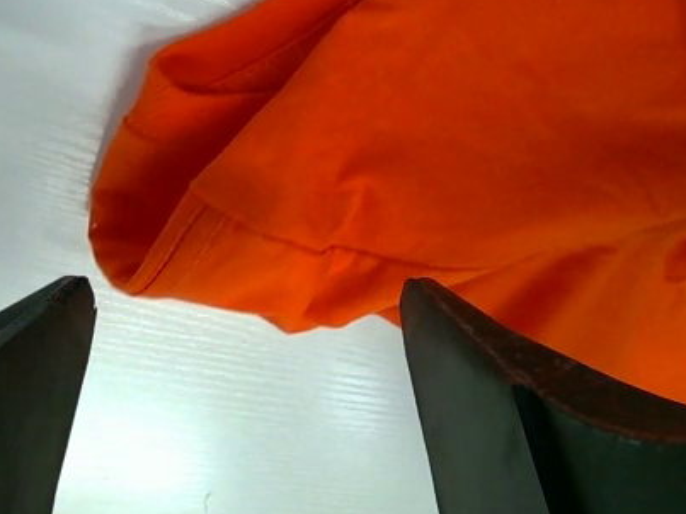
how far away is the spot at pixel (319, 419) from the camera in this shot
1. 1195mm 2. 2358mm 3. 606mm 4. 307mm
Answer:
4.
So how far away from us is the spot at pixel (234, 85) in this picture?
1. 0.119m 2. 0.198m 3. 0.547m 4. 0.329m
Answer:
2.
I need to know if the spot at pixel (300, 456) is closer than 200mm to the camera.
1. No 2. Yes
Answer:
1.
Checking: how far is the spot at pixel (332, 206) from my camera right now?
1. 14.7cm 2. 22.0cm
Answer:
2.
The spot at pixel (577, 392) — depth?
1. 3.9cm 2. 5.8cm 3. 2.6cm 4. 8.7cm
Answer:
4.
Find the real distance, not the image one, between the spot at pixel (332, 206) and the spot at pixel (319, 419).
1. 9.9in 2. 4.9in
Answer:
2.
